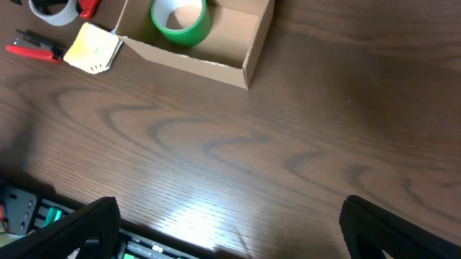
Toward which side of the picture must the green-edged tape roll at (188, 36) be pushed to come into line with the gripper? right
Would the box at (240, 25) need to travel left to come in line with the gripper, which stays still? yep
As seen in this image, should the gripper go up or down to move toward the green-edged tape roll at (188, 36)? up
Should the gripper move down or up in the image if it needs to back off from the box at (240, 25)? down
